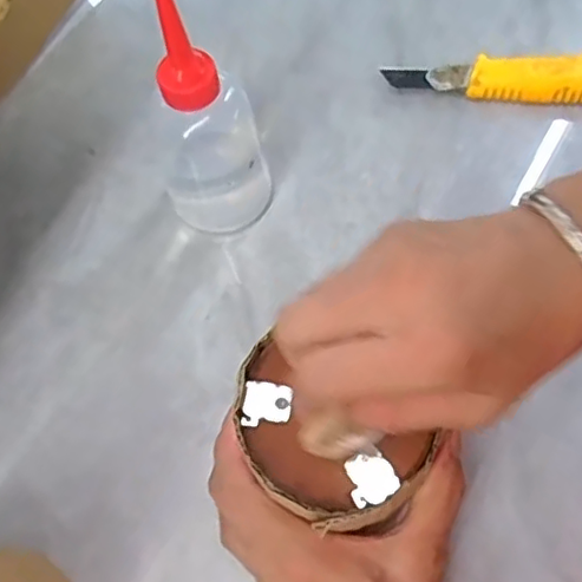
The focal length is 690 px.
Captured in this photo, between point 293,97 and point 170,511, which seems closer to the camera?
point 170,511

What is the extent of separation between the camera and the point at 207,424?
38.2 cm

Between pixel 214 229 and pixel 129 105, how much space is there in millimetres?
117

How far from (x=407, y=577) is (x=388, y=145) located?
271mm

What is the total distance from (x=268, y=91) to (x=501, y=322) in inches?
12.15

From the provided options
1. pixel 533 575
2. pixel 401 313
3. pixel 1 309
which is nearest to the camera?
pixel 401 313

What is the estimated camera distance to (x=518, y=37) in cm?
48.2

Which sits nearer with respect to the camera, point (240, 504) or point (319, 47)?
point (240, 504)

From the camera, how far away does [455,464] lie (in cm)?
29.6

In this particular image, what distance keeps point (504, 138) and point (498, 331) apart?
0.27 metres

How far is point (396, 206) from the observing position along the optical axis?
0.43 meters

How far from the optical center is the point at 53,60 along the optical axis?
505mm

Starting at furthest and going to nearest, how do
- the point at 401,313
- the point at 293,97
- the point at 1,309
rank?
the point at 293,97
the point at 1,309
the point at 401,313

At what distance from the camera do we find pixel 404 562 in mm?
289

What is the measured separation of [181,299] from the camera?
0.42m

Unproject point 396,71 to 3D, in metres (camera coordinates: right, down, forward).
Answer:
(0.072, -0.150, 0.464)

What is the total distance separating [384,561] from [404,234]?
0.14m

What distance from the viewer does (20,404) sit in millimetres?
395

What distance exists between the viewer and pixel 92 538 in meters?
0.36

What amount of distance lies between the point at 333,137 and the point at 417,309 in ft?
0.87

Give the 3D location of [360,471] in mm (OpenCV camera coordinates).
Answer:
(27, 70, 272)

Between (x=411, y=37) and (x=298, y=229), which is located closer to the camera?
(x=298, y=229)

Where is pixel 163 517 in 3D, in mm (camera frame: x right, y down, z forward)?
(-65, 116, 364)
